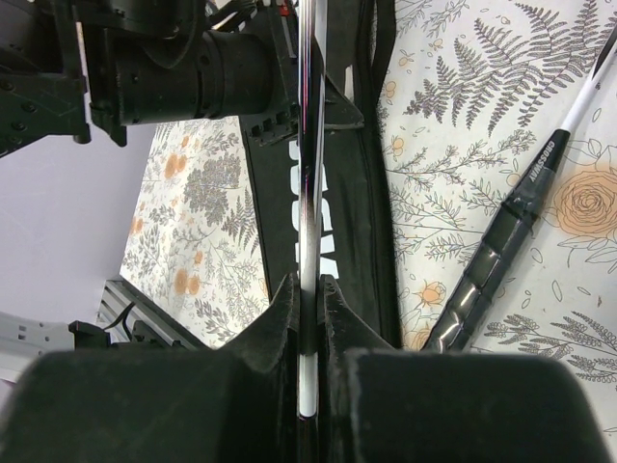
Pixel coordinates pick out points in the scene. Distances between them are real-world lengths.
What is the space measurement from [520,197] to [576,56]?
0.104 meters

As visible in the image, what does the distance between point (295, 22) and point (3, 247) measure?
68.0 cm

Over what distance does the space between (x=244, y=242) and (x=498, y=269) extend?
30.6cm

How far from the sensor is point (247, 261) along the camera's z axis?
1.493ft

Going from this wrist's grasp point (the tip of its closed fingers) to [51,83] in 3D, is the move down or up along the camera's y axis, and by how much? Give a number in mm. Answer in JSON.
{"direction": "up", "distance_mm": 96}

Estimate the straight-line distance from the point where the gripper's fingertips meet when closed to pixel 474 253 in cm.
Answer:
15.1

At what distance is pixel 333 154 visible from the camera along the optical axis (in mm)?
377

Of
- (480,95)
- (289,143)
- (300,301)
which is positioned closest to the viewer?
(300,301)

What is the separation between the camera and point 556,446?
28 mm

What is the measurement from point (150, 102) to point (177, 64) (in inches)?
1.12

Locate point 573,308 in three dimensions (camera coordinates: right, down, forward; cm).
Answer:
(15.6, 4.3, 22.3)

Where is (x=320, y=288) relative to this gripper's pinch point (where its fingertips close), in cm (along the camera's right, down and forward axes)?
(0.4, -0.2, -2.6)

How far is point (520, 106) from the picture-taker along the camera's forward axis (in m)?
0.264

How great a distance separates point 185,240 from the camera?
22.60 inches

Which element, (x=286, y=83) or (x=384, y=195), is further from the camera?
(x=384, y=195)

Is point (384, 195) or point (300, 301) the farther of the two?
point (384, 195)

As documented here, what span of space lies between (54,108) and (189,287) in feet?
1.232

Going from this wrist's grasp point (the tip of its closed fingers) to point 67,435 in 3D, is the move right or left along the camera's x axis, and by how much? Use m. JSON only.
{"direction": "left", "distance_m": 0.018}

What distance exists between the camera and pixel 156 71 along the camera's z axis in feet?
0.726

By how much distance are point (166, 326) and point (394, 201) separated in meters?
0.417

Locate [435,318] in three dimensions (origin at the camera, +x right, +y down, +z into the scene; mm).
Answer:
(92, 62, 281)

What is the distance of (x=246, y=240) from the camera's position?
1.523 ft

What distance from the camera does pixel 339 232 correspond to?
1.163 ft

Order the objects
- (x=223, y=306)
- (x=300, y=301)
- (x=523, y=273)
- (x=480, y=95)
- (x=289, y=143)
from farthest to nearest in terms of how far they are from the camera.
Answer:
(x=223, y=306) > (x=289, y=143) > (x=480, y=95) > (x=523, y=273) > (x=300, y=301)

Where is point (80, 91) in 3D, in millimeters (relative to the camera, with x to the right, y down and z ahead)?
(-122, -76, 196)

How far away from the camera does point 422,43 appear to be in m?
0.332

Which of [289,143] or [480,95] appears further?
[289,143]
